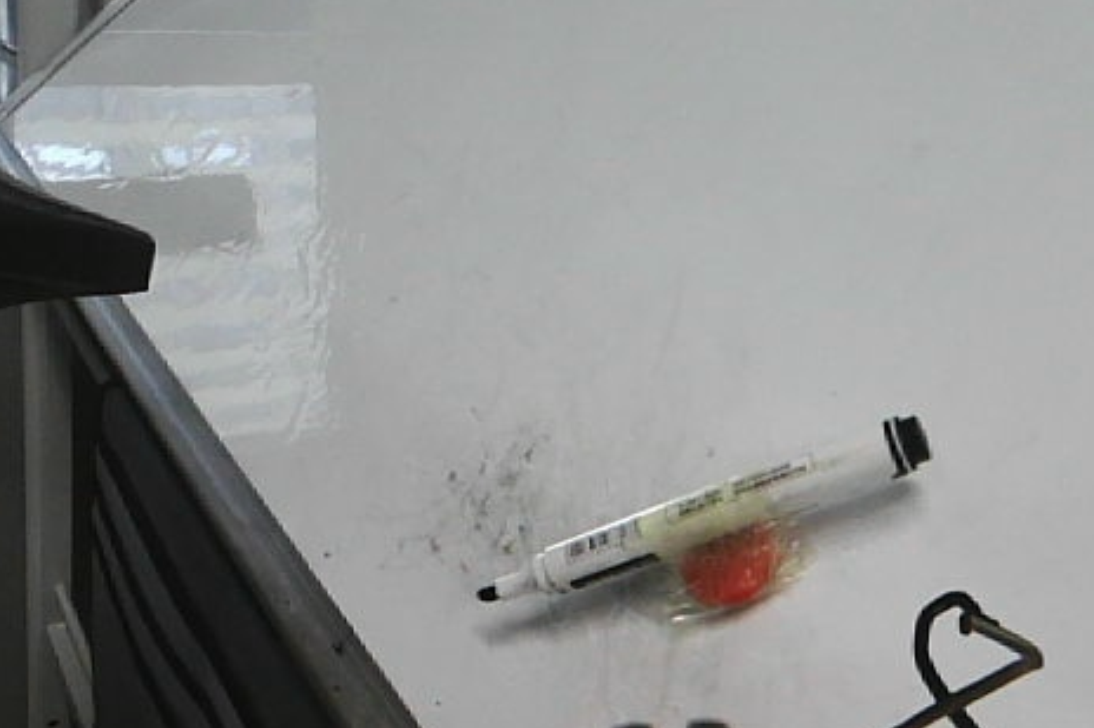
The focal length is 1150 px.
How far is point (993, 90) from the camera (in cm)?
36.7
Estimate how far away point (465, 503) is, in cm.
39.4
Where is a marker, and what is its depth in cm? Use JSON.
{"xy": [847, 470], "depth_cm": 30.9}
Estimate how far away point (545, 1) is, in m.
0.534
